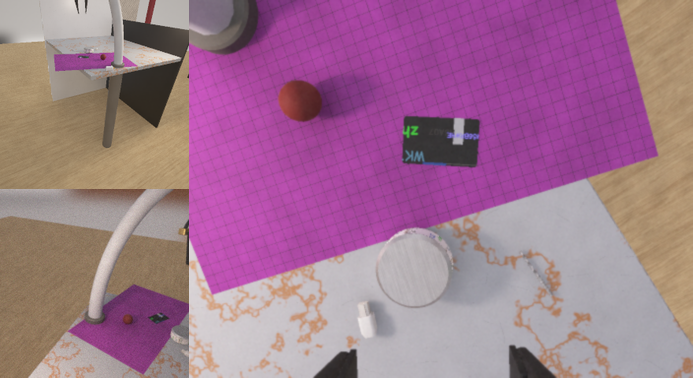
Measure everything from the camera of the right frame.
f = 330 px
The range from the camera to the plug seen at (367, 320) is 393 millimeters.
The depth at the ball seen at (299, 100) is 341 millimeters.
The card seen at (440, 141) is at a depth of 376 millimeters.
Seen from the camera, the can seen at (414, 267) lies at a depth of 359 millimeters.
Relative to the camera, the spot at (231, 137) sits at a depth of 395 millimeters.
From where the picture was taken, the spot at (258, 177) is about 398 millimeters away.
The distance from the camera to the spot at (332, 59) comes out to 376 millimeters.
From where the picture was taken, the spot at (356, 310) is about 408 millimeters away.
